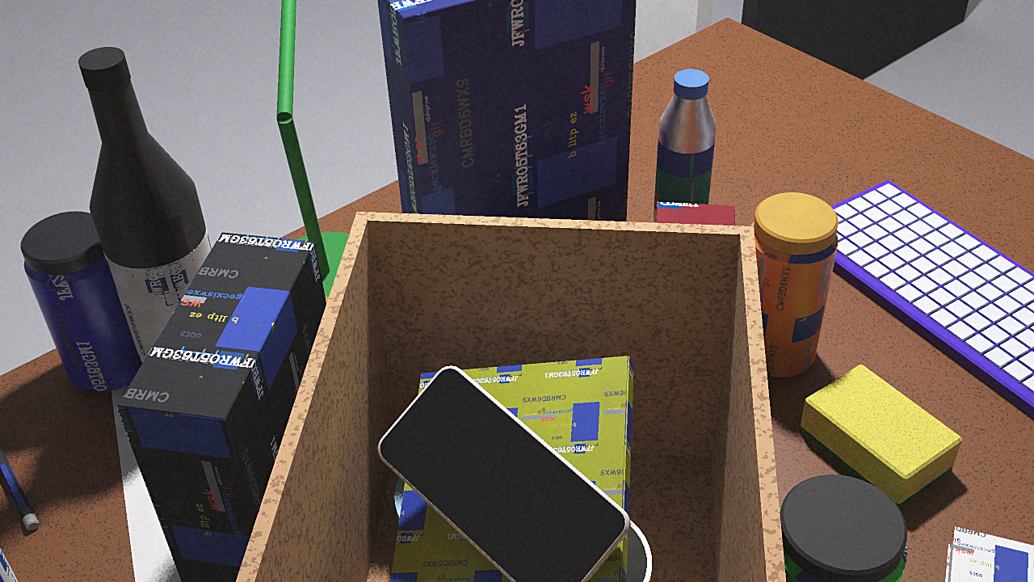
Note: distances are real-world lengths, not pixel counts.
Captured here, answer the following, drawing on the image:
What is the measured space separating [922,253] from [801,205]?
0.704 feet

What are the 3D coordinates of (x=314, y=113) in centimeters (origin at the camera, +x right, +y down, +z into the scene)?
(-44.2, -38.7, 252.4)

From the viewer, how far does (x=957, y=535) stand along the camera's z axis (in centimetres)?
80.1

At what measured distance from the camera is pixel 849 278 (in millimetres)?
1030

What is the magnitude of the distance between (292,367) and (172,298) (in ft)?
0.558

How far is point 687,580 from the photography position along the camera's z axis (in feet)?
2.625

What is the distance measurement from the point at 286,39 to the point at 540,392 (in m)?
0.376

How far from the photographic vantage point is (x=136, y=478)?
88.6 cm

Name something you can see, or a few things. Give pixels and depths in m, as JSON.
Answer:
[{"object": "bottle", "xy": [686, 143], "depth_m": 1.025}, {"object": "box", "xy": [223, 396], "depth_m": 0.656}]

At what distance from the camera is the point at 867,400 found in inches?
34.45

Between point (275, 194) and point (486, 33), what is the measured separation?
4.869ft

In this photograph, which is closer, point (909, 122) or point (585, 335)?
point (585, 335)

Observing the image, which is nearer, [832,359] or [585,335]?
[585,335]

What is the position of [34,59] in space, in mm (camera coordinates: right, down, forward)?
(-1141, -547, 2736)

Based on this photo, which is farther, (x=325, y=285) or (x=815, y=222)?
(x=325, y=285)

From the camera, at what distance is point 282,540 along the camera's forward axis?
595 mm

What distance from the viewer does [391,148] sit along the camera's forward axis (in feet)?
7.924

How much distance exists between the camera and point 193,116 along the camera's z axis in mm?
2528
